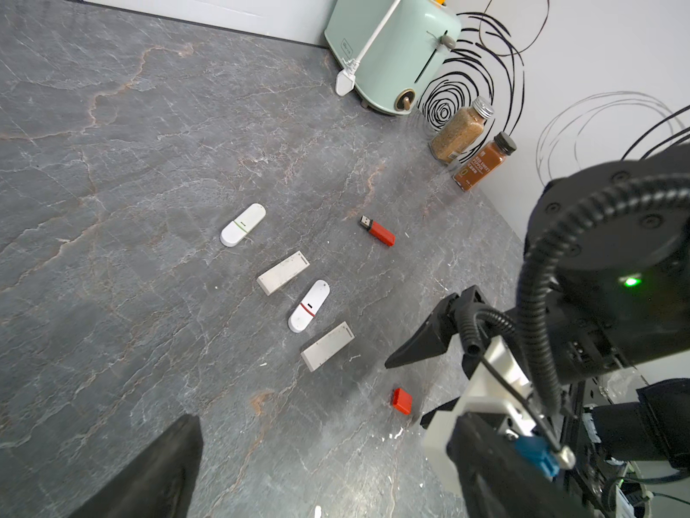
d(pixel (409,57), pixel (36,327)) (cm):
54.8
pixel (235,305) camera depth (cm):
24.0
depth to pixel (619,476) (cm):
40.4
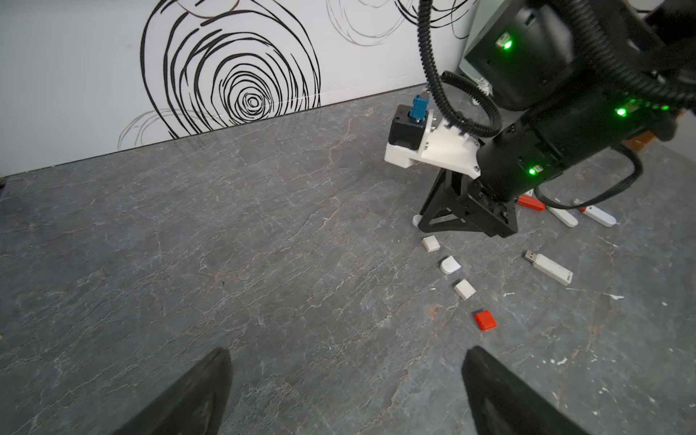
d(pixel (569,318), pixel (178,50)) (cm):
65.6
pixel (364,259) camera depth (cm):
31.5
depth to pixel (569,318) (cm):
28.2
